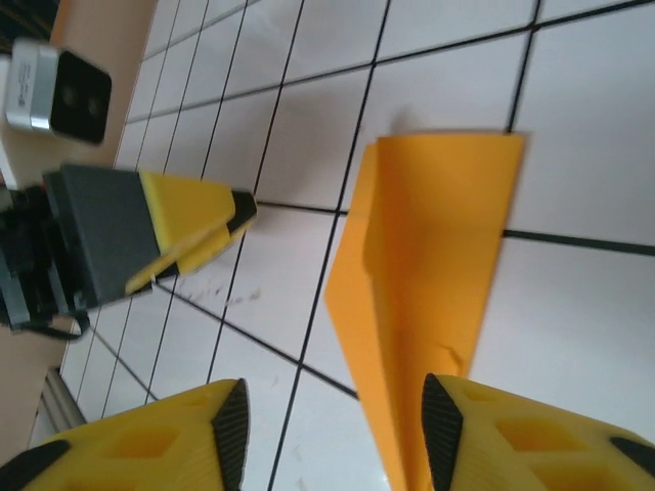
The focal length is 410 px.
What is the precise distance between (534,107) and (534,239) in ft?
0.203

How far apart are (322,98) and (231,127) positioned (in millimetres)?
123

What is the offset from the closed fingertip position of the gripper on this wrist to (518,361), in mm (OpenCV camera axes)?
(78, 13, 76)

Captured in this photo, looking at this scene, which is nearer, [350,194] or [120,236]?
[120,236]

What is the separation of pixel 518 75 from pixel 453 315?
119 mm

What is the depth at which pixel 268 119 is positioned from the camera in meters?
0.338

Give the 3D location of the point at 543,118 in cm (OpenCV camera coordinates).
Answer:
(9.7, -5.9, 18.0)

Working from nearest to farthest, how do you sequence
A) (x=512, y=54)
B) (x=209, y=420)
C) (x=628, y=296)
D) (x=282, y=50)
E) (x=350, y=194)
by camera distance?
(x=209, y=420), (x=628, y=296), (x=512, y=54), (x=350, y=194), (x=282, y=50)

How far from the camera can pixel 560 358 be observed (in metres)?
0.158

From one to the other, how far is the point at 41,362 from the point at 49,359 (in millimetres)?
12

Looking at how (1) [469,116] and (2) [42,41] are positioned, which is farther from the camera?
(2) [42,41]

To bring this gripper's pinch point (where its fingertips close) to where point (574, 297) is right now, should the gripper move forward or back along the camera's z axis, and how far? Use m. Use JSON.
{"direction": "forward", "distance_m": 0.066}

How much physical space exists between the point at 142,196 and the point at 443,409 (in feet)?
0.465

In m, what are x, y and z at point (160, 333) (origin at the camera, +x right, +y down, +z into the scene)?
(-0.168, 0.084, 0.404)

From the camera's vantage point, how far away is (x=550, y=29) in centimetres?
18.5

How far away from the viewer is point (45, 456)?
0.061 metres

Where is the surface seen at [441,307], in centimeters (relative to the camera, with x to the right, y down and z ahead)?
(5.6, 2.8, 19.8)

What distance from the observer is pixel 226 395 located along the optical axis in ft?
0.264

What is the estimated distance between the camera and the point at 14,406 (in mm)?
644

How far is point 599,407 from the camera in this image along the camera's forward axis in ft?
0.481

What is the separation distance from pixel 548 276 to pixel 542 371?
0.039m

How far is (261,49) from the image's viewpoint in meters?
0.368

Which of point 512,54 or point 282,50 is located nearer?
point 512,54

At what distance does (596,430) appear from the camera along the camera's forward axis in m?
0.065

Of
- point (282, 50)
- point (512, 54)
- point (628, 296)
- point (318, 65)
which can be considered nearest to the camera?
point (628, 296)

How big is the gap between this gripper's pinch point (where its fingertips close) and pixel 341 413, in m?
0.147

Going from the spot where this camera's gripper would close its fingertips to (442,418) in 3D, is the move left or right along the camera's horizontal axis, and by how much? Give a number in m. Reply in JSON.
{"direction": "right", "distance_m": 0.021}
